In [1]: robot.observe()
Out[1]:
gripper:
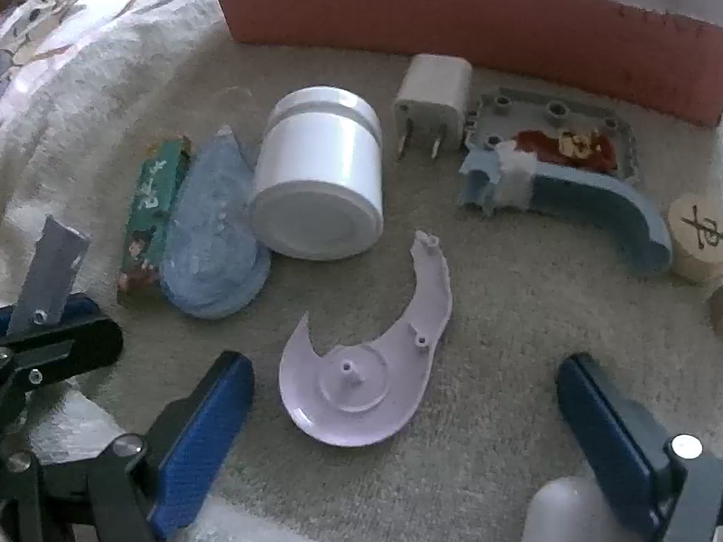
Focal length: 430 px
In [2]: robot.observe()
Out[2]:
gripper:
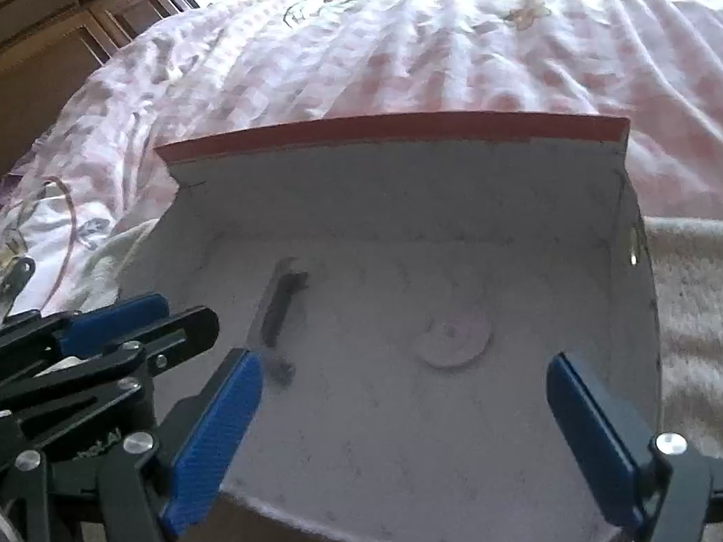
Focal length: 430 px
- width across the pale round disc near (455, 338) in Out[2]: 0.038 m.
